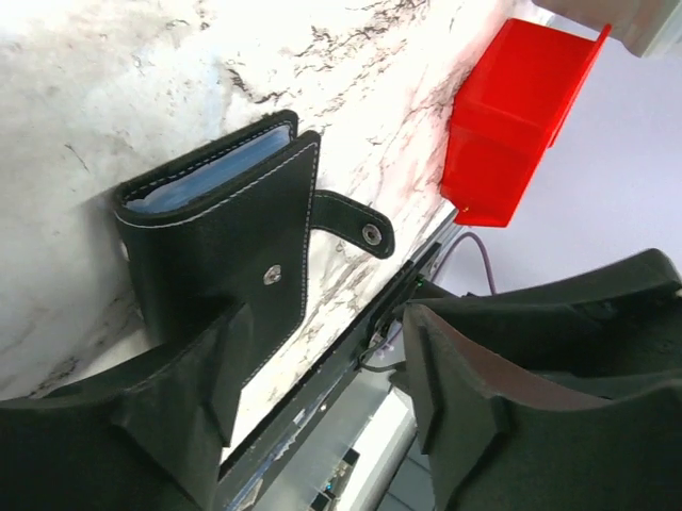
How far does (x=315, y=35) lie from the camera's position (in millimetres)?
145

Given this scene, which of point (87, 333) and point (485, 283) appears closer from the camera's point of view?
point (87, 333)

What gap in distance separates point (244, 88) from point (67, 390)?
0.096 m

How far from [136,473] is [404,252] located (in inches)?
15.35

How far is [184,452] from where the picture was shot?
85 mm

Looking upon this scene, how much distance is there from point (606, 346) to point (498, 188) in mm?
214

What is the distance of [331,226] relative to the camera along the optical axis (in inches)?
7.35

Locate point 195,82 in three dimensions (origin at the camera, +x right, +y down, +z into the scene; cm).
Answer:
(-4.0, -4.8, 11.2)

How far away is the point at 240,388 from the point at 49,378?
5.3cm

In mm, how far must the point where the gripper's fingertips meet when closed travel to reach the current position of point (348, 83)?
101

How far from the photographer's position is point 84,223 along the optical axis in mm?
103

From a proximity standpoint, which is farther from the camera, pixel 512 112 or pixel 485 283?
pixel 485 283

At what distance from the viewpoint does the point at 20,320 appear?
10.1 centimetres

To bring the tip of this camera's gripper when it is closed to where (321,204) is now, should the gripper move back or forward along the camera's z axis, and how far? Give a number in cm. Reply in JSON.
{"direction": "forward", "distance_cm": 3.1}

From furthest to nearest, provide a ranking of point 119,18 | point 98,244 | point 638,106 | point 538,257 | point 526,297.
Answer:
point 538,257, point 638,106, point 526,297, point 98,244, point 119,18

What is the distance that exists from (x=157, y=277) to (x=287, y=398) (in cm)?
25.7

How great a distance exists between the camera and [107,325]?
0.126 metres

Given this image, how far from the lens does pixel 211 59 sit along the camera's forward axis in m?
0.112

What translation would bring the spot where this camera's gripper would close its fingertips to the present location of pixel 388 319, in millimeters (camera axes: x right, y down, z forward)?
(60, 53, 359)

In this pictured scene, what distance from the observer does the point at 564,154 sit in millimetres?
638

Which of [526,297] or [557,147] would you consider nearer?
[526,297]

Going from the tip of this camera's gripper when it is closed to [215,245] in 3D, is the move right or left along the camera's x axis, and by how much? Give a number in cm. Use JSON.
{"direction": "left", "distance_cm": 3.0}

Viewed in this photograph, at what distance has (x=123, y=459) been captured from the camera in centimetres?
6.2

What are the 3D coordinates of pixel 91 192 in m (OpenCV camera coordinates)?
(-0.062, -0.017, 0.101)

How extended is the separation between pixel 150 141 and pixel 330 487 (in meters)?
0.912

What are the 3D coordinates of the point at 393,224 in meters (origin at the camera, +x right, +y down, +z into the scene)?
(0.042, -0.031, 0.354)

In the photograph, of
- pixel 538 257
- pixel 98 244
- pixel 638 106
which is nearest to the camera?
pixel 98 244
